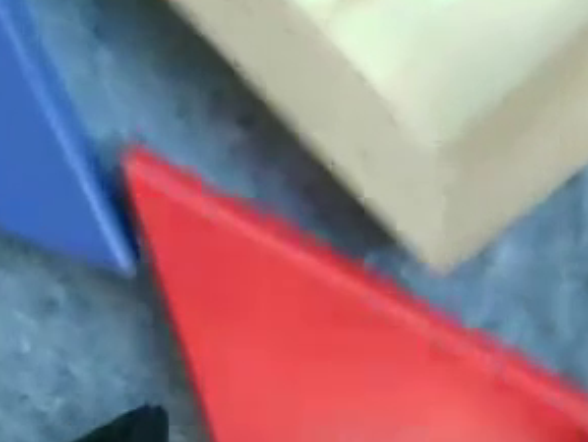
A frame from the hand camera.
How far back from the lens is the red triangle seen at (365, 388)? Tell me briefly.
Around 10.9 cm.
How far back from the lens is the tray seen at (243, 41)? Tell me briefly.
Around 9.9 cm.
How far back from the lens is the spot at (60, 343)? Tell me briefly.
Around 11.5 cm.
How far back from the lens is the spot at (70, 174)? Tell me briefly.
Around 10.1 cm.
